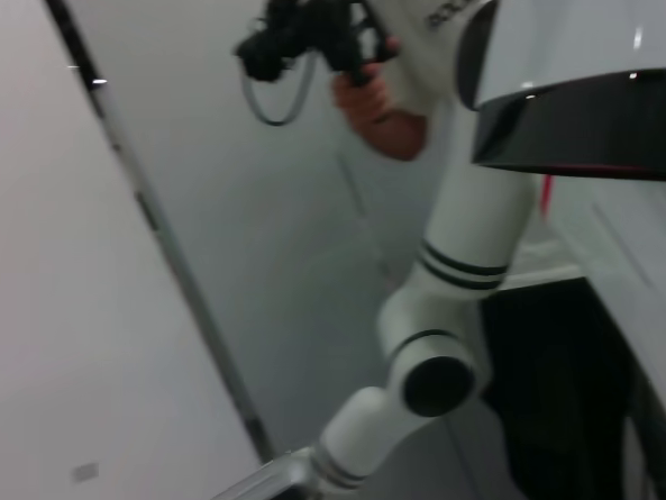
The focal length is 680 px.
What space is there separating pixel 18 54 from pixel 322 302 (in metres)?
0.588

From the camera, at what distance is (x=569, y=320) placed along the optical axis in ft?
2.979

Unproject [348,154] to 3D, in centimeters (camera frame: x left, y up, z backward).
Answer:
(-2.7, 16.6, -118.8)

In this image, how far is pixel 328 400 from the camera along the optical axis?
3.785 feet

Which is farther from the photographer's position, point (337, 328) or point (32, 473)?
point (337, 328)

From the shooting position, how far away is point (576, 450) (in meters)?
0.940

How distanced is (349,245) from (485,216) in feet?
1.919

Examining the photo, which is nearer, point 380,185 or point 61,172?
point 61,172

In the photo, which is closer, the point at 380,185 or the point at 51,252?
the point at 51,252

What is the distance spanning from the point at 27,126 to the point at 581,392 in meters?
0.783

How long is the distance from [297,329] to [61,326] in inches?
15.80

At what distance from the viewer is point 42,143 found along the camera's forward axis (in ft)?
2.788

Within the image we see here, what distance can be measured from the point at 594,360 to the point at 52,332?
69.9 centimetres

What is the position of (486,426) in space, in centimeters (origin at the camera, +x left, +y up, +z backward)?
(-27.0, -31.1, -121.1)

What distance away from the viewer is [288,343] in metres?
1.137

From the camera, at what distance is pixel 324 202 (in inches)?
46.06

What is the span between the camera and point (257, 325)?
1.122 meters

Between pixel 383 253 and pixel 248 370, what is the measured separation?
0.307 m

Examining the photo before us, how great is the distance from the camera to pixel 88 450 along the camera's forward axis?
0.875 meters

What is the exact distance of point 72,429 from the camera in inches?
34.12

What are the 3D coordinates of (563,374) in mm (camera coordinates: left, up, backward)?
(-305, -166, -918)
